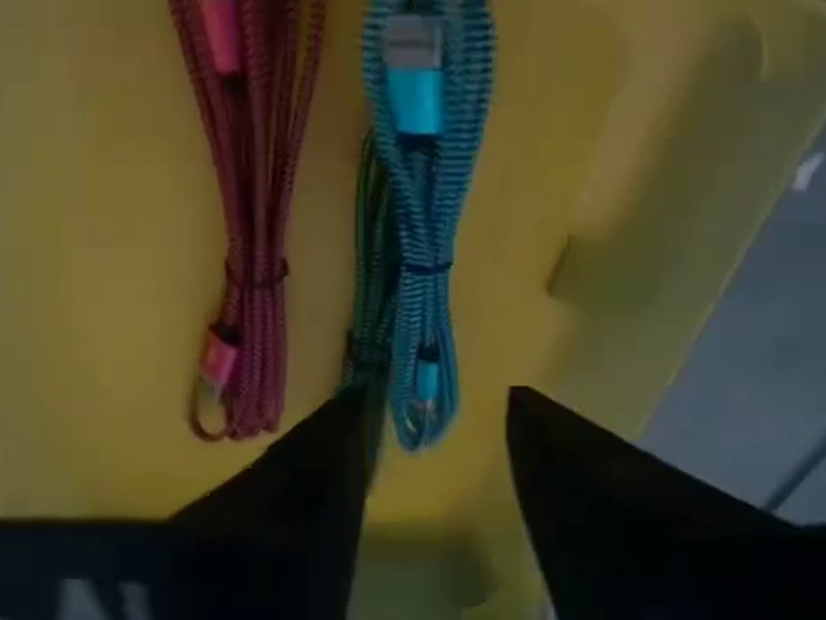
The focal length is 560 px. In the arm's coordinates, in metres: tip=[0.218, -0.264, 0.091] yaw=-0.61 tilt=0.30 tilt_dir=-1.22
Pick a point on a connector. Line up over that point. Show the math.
Connector: at (410, 43)
Where the gripper would land: (362, 250)
Error right in the picture ≈ 0.008 m
Error up in the picture ≈ 0.063 m
Picture right, in the arm's axes = (cos(yaw), sin(yaw)) = (cos(-0.61), sin(-0.61)) = (0.820, -0.573)
Picture up, in the arm's axes = (-sin(yaw), cos(yaw)) = (0.573, 0.820)
Move = error right × picture right + error up × picture up = 0.008 × (0.820, -0.573) + 0.063 × (0.573, 0.820) = (0.043, 0.047) m
Goal = tip + move = (0.218, -0.264) + (0.043, 0.047) = (0.261, -0.217) m
Distance to move = √(0.043² + 0.047²) = 0.064 m
Lined up before the move (within 0.02 m)? 0.064 ≥ 0.02, so no
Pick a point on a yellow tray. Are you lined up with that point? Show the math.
Yellow tray: at (666, 95)
Where the gripper would land: (362, 250)
Error right in the picture ≈ 0.107 m
Error up in the picture ≈ 0.043 m
Picture right, in the arm's axes = (cos(yaw), sin(yaw)) = (cos(-0.61), sin(-0.61)) = (0.820, -0.573)
Picture up, in the arm's axes = (-sin(yaw), cos(yaw)) = (0.573, 0.820)
Move = error right × picture right + error up × picture up = 0.107 × (0.820, -0.573) + 0.043 × (0.573, 0.820) = (0.112, -0.026) m
Goal = tip + move = (0.218, -0.264) + (0.112, -0.026) = (0.330, -0.290) m
Distance to move = √(0.112² + (-0.026)²) = 0.115 m
Lined up (within 0.02 m)? 0.115 ≥ 0.02, so no
